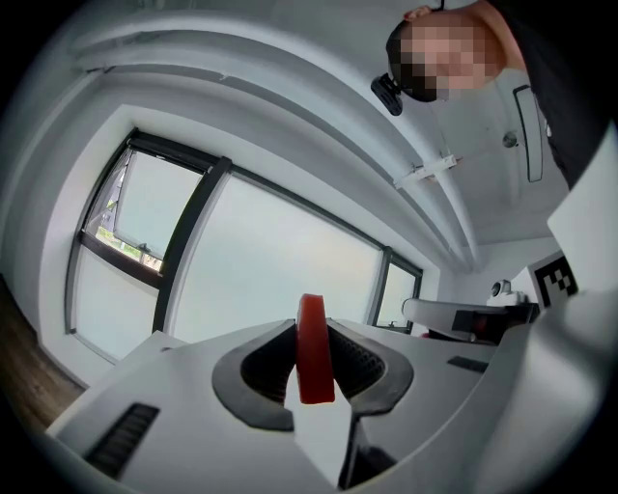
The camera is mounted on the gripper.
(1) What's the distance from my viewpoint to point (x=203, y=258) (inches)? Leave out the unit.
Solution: 31.4
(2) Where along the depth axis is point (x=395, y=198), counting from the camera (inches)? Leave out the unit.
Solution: 42.0
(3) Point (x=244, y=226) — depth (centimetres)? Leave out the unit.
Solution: 92.8
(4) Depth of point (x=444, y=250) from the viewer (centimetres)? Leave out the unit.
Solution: 149.9
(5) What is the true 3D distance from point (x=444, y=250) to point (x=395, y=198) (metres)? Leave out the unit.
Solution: 1.220
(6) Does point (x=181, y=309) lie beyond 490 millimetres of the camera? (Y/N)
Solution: Y
